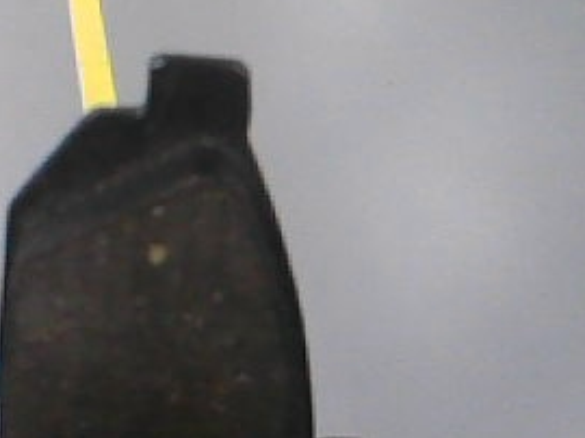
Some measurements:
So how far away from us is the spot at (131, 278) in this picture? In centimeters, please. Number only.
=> 11.1
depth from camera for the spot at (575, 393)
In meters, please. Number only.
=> 1.367
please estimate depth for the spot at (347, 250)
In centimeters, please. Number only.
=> 149.3
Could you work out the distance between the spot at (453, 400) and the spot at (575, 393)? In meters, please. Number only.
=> 0.152
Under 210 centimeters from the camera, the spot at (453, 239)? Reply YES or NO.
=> YES
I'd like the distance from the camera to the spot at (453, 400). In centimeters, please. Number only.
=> 133.7
